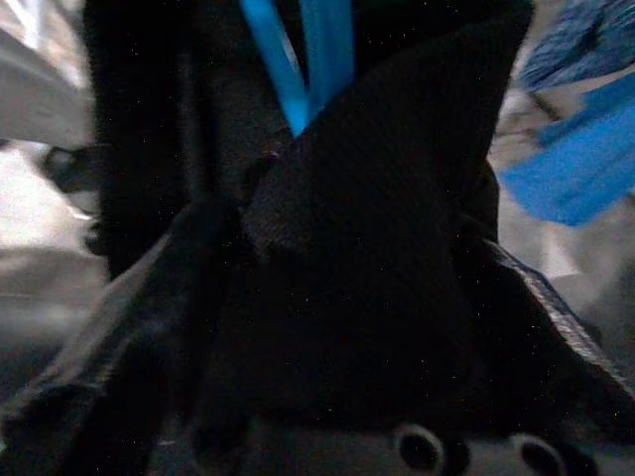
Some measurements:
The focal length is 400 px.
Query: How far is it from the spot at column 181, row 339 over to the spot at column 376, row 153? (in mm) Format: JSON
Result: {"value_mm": 43}
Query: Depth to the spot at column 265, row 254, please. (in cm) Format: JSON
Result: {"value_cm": 8.0}
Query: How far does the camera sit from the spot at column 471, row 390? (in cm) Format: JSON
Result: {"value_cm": 6.9}
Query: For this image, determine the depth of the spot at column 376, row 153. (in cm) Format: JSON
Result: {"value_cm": 6.7}
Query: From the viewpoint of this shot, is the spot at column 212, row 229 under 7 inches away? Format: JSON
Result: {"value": true}
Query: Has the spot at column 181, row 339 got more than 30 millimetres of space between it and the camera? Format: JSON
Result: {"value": true}
